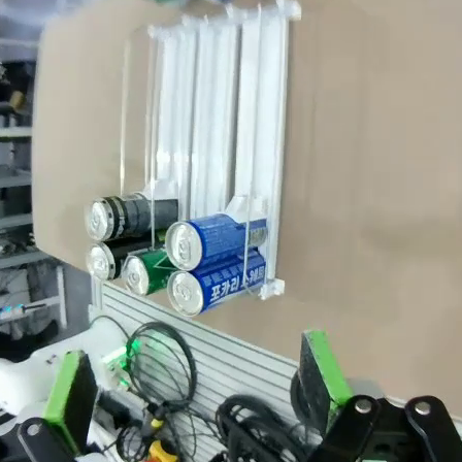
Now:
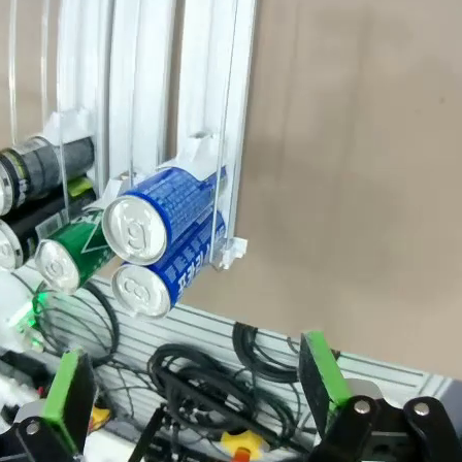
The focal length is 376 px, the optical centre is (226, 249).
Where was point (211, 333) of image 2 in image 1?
[273, 386]
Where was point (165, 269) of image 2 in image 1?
[203, 276]
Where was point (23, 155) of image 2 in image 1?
[124, 201]
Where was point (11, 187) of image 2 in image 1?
[113, 220]
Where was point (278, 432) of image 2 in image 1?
out of view
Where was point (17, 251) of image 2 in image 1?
[111, 265]
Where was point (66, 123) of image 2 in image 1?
[159, 186]
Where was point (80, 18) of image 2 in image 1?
[172, 113]
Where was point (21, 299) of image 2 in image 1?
[117, 343]
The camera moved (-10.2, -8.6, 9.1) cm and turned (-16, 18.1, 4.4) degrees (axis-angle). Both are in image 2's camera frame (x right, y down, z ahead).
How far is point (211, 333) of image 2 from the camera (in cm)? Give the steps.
Same point in image 1: (273, 386)
Lens distortion: too large to triangulate
Estimated depth ≈ 66.6 cm
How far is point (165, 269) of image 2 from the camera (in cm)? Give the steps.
Same point in image 1: (203, 276)
Lens distortion: small
With the camera's turn undone = (203, 276) rotated by (16, -18.1, -4.4) degrees = (73, 174)
Disparity in y = 174 - 269 = -95 px
Pixels from centre = 174 - 249 = -75 px
Depth = (focal length * move down - pixels from centre * move ahead) / disparity = (376 * (-8.6) - (-75) * 9.1) / (-95) = (-3233.6 - (-682.5)) / (-95) = -2551.1 / (-95) = 26.9 cm
